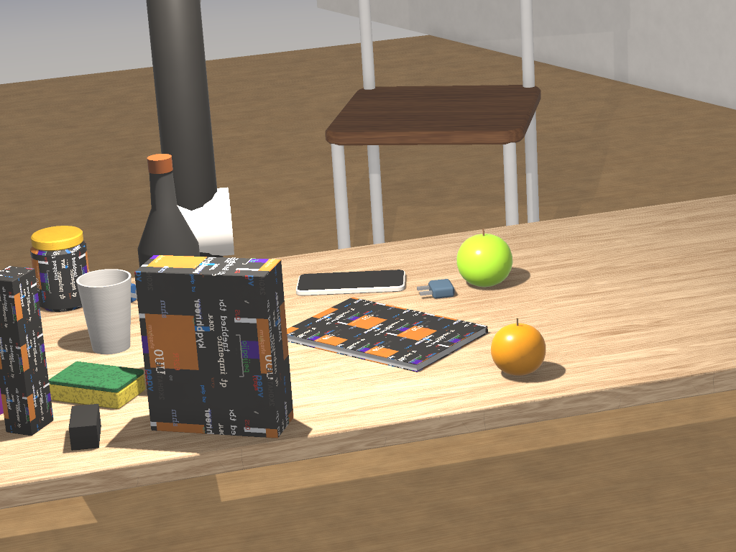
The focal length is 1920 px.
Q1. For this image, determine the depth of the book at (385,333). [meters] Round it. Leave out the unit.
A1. 2.5

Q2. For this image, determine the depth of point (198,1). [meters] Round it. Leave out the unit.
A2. 2.5

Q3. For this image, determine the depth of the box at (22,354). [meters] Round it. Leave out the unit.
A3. 2.3

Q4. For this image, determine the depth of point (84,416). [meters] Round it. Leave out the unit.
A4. 2.3

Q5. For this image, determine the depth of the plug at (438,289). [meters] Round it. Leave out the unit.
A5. 2.7

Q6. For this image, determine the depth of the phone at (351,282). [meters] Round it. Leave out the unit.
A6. 2.7

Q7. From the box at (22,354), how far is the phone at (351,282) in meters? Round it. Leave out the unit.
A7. 0.6

